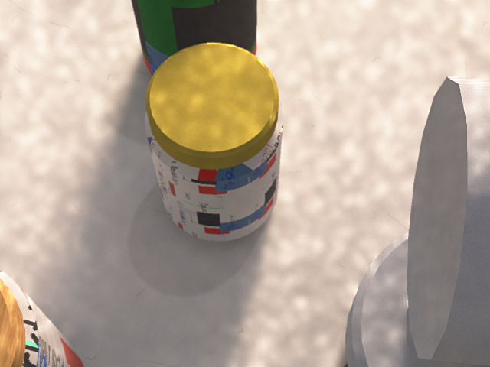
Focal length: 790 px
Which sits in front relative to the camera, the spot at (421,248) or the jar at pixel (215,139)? the spot at (421,248)
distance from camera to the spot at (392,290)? 374 mm
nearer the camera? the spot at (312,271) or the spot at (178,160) the spot at (178,160)
